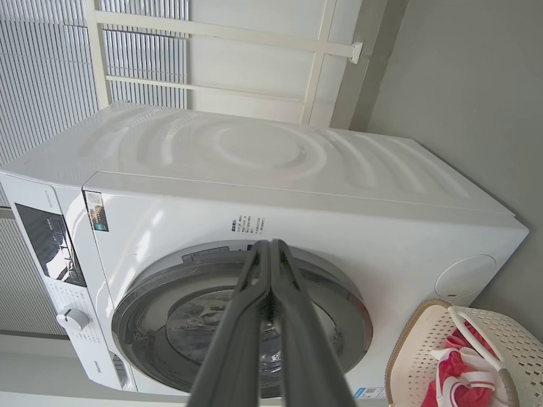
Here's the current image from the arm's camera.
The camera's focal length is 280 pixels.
Guess how far pixel (445,229) is from the lens.
approximately 419 millimeters
Kindly provide the distance between pixel (461,155) and pixel (280,42).
approximately 778 millimeters
Estimate the distance between the camera and pixel (299,206).
approximately 398 millimeters
Is pixel (280,42) set back farther from the camera than pixel (103,269)? (yes/no)
yes
